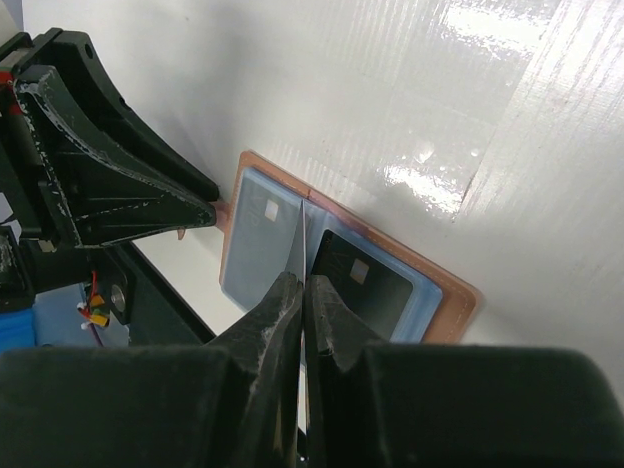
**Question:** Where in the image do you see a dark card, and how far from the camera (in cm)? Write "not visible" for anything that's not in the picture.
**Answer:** x=363, y=280, 19.2 centimeters

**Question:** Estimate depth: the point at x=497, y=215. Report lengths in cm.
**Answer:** 15.2 centimeters.

